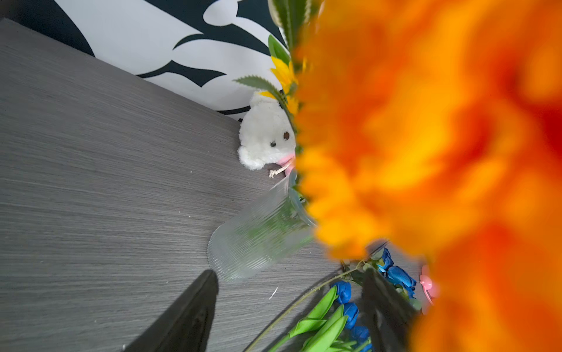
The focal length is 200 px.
Where does the teddy bear at (266, 131) sit laterally compared with the fingertips? (Unit: cm) Answer in JSON. Count right as positive.

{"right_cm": -3.8}

Could you tell me how far to the left or right the dark-blue bloom at (342, 285) is from the fingers? (Unit: cm) Answer in JSON. Use signs: + is right.

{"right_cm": 11.0}

Forward distance along the gripper's pointing direction, fingertips to the teddy bear at (266, 131)? (Unit: cm) Answer in JSON.

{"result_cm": 30.6}

What's the forward offset of the dark-blue bloom at (342, 285) from the fingertips along the tool axis? (Unit: cm) Answer in JSON.

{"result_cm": 18.3}

